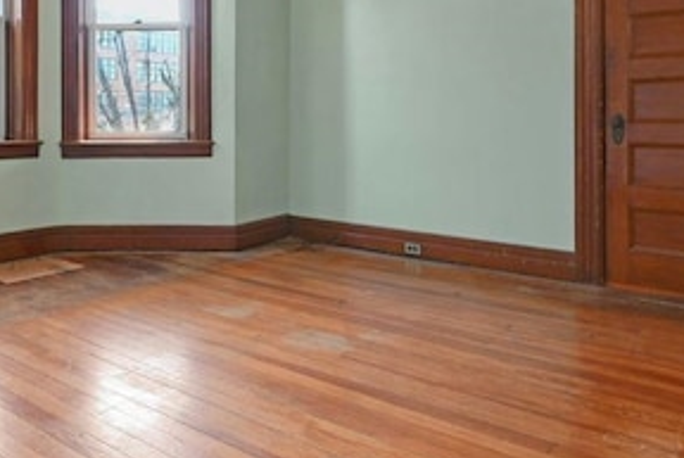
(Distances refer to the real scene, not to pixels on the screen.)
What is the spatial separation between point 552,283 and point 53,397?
308 centimetres

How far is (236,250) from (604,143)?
95.8 inches

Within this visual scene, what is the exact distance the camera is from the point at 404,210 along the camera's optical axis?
4710mm

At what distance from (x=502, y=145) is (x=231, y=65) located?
1906 mm

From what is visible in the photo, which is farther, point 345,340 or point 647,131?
point 647,131

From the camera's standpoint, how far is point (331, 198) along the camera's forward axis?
4.99 metres

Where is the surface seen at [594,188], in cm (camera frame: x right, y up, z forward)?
(140, 28, 411)

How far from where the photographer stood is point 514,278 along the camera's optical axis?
14.1 feet

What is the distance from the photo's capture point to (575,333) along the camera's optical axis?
3318mm

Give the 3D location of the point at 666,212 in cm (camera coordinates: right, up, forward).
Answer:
(171, 14, 401)

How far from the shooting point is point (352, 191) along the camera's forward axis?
4.89 meters

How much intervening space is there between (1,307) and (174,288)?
99 cm

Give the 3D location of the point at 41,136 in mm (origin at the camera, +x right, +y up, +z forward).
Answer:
(-2126, 643, 3966)

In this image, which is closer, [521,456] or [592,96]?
[521,456]

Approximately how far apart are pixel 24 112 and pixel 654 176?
3.88 m

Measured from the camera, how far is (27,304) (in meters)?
3.06

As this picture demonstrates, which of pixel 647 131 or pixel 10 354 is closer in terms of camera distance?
pixel 10 354

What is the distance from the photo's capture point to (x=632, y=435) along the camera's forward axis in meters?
2.31

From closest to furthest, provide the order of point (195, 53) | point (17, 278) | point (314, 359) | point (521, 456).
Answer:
point (521, 456) < point (314, 359) < point (17, 278) < point (195, 53)

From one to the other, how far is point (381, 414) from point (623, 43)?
2.79 metres

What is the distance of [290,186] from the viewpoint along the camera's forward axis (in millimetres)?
5156

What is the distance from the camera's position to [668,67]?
3.87m

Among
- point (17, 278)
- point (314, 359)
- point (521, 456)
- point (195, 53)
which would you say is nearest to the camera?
point (521, 456)
